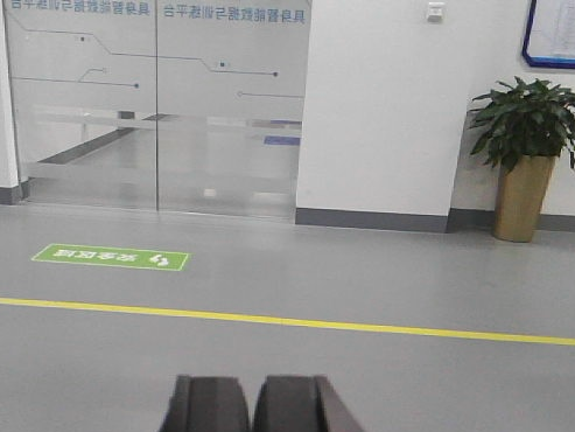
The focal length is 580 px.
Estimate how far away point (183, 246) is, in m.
3.119
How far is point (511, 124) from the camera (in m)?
3.294
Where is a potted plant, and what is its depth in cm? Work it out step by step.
Position in the image: (533, 122)
Endpoints: (521, 240), (537, 80)
Size in pixels = sqrt((537 - 521)^2 + (240 - 80)^2) = 161 px
True size ≈ 93.6 cm
Distance from the camera = focal length * true size / size in pixels = 580 * 93.6 / 161 = 337.2 cm
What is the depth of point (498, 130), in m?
3.366
